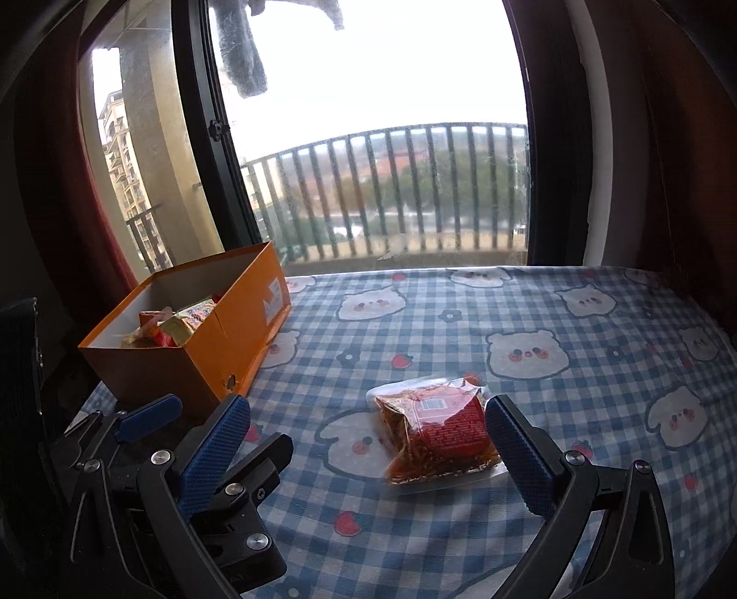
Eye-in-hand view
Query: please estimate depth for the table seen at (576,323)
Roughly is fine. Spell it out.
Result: twelve inches
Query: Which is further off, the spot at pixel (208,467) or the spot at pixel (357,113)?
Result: the spot at pixel (357,113)
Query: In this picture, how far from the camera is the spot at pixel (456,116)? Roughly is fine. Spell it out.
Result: nineteen inches
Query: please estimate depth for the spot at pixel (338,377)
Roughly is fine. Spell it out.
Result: twelve inches
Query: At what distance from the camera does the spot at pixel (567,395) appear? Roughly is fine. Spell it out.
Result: nine inches
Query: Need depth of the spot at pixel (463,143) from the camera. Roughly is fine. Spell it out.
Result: twenty inches
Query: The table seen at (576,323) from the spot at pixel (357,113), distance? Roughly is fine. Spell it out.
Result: twenty-three inches
